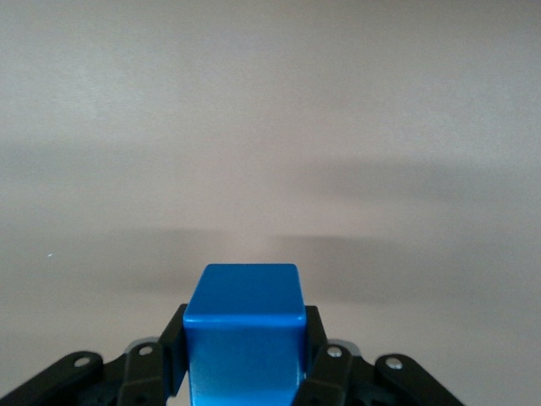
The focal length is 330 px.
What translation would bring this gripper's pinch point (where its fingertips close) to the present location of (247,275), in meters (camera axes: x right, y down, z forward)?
(-0.002, -0.024, 0.002)

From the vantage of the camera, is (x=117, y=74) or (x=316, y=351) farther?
(x=117, y=74)

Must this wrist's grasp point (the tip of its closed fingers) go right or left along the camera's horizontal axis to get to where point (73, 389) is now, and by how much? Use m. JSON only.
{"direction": "left", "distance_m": 0.048}

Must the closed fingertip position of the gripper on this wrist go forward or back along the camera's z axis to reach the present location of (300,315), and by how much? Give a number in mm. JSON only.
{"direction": "back", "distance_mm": 26}

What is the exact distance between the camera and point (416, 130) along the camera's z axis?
0.261 m

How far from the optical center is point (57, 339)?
1.003 ft

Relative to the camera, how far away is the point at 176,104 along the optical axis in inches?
10.08

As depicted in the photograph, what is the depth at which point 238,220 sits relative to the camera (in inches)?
10.94

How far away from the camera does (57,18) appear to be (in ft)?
0.793

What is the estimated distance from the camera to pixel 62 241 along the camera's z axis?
28.3 centimetres

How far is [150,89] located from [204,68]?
0.147 ft

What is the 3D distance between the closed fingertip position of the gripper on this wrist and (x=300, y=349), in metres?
0.035

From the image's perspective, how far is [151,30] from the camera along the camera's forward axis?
0.243 m

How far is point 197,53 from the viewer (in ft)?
0.812

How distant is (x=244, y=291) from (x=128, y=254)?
176 millimetres

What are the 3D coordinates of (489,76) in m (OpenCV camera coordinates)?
(0.168, -0.099, 0.251)

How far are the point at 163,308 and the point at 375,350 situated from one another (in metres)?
0.202

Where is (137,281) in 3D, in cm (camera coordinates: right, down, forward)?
(-12.1, 6.9, 29.1)

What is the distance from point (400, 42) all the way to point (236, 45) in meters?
0.124

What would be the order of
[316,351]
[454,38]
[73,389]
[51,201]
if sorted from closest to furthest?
1. [73,389]
2. [316,351]
3. [454,38]
4. [51,201]

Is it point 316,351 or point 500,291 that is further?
point 500,291

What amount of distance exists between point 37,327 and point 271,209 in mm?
247

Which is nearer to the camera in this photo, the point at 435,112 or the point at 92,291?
the point at 435,112

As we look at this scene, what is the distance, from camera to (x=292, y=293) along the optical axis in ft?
0.503

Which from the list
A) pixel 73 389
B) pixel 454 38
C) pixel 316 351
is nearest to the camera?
pixel 73 389

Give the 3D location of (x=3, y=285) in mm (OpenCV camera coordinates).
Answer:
(-243, 73, 293)

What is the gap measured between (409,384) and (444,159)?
216 mm
